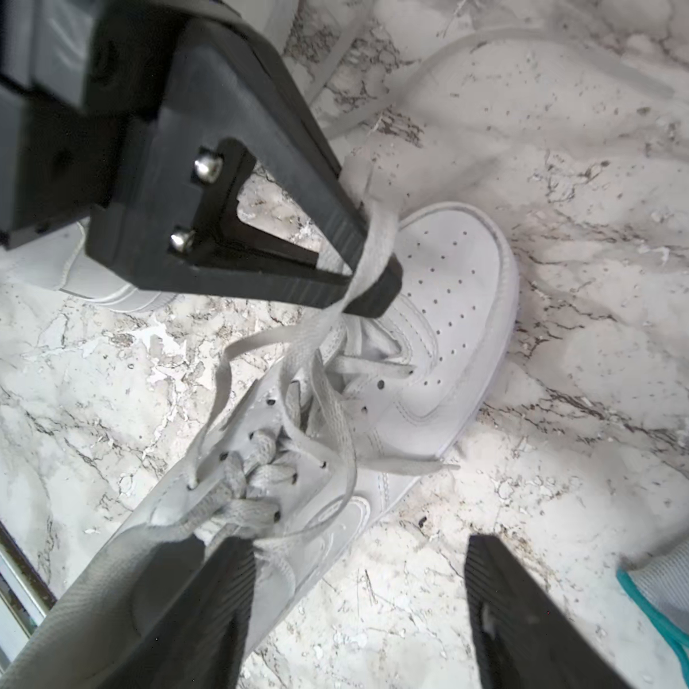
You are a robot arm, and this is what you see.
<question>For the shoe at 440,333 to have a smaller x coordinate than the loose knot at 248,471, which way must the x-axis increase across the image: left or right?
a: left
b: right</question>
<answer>a</answer>
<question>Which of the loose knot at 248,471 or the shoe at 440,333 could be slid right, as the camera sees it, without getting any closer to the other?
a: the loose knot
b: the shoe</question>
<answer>b</answer>
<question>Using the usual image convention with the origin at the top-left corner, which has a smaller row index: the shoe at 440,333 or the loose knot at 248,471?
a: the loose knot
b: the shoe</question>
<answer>b</answer>
